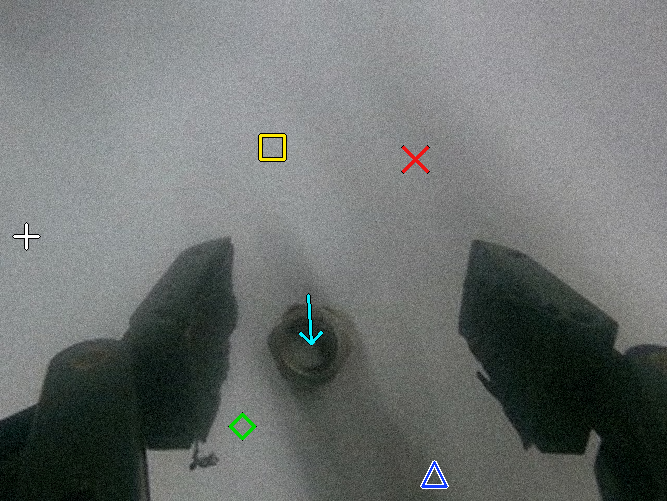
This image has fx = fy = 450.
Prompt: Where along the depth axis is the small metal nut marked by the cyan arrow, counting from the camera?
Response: The depth is 131 mm.

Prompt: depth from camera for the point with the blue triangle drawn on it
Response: About 132 mm from the camera.

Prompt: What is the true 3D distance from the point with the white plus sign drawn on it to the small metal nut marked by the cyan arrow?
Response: About 100 mm, straight-line.

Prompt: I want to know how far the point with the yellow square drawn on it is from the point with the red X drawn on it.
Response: That's roughly 47 mm.

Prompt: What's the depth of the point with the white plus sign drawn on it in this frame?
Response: I'd say 141 mm.

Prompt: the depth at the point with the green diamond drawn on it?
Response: 132 mm, roughly.

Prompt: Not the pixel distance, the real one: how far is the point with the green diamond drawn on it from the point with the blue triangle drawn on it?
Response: It comes to 57 mm.

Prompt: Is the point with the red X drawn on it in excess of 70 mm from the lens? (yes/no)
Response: Yes

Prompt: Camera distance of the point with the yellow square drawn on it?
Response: I'd estimate 150 mm.

